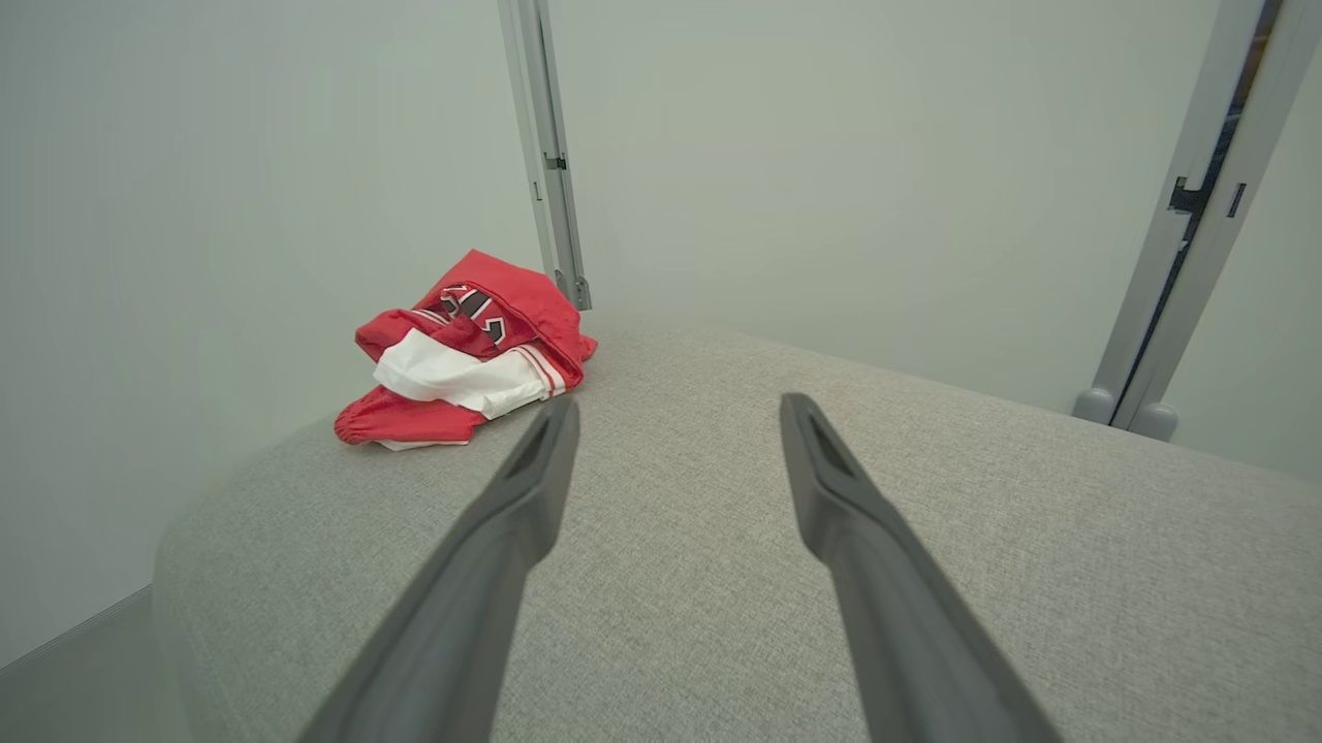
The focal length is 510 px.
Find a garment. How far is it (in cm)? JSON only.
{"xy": [483, 352], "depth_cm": 43.3}
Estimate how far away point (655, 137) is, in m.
0.91
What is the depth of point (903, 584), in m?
0.07
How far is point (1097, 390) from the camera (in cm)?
64.1
